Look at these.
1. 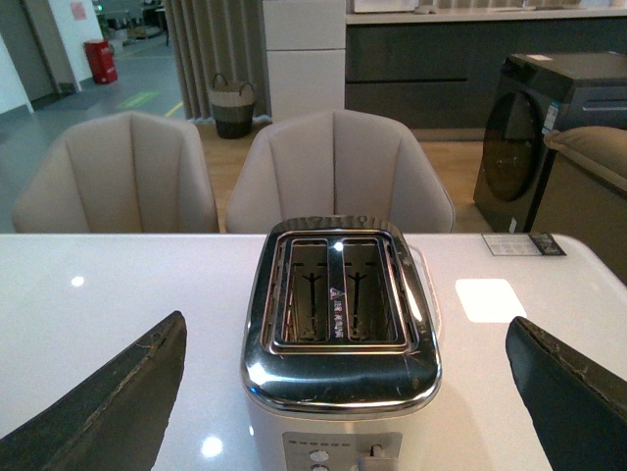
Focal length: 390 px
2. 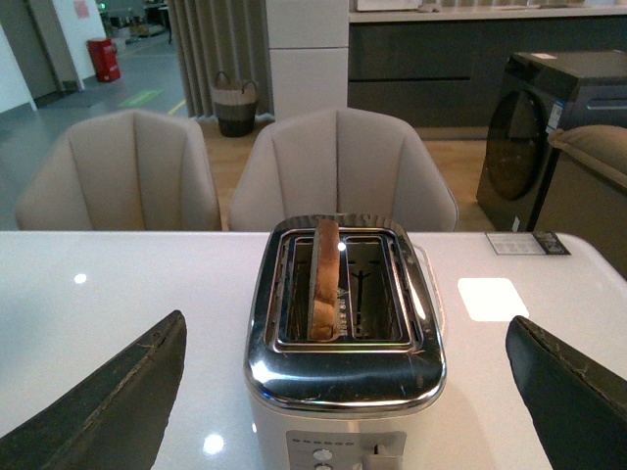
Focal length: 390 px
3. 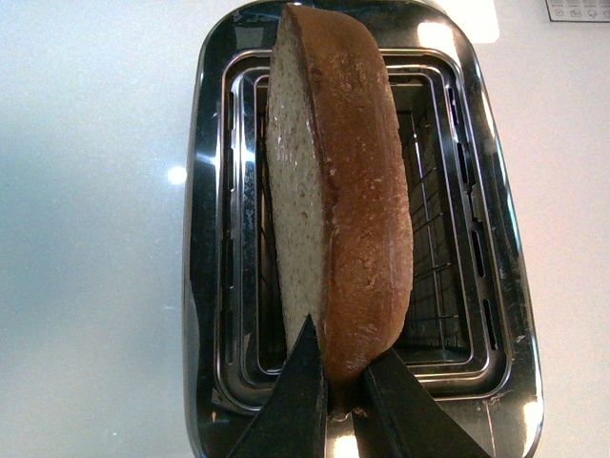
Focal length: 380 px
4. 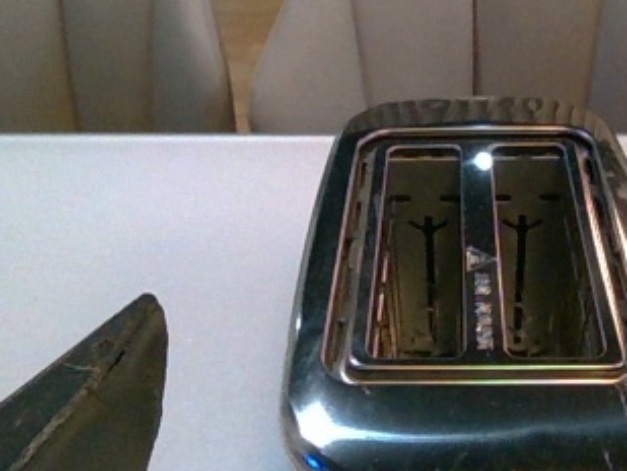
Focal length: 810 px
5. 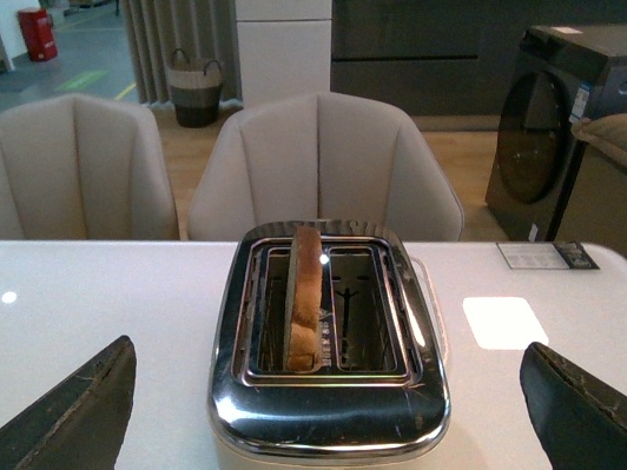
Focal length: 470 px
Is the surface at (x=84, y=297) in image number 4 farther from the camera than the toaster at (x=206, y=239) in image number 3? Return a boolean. True
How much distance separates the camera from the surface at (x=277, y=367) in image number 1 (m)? 0.282
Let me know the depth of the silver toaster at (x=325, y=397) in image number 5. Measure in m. 0.280
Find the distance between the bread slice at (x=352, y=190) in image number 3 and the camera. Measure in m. 0.072
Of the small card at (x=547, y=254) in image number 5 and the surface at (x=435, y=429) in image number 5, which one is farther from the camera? small card at (x=547, y=254) in image number 5
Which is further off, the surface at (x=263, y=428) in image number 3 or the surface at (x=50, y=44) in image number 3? surface at (x=50, y=44) in image number 3
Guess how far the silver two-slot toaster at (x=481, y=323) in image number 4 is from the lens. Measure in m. 0.314
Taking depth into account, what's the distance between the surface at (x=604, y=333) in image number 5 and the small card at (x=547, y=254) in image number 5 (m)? 0.178
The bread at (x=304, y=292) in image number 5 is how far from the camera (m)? 0.317
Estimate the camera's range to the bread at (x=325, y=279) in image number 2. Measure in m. 0.310
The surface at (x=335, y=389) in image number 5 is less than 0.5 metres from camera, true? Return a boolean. True
